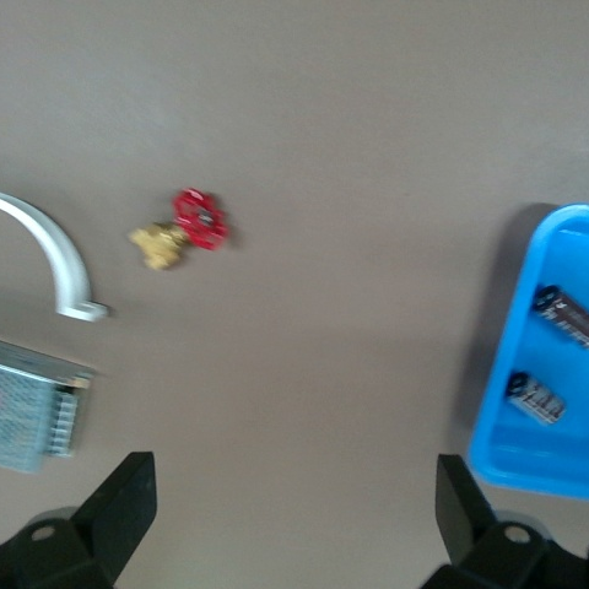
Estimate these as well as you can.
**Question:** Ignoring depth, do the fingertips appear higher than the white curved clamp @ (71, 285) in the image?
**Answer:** No.

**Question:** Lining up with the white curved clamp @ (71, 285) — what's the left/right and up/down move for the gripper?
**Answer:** Left 205 mm, up 53 mm.

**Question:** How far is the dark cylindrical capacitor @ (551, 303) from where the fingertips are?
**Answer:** Roughly 314 mm.

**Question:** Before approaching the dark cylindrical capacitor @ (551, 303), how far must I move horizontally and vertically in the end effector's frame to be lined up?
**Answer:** Right 200 mm, up 38 mm.

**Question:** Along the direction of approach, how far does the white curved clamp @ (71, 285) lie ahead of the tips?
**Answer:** Roughly 241 mm.

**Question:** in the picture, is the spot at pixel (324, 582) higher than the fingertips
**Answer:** No.

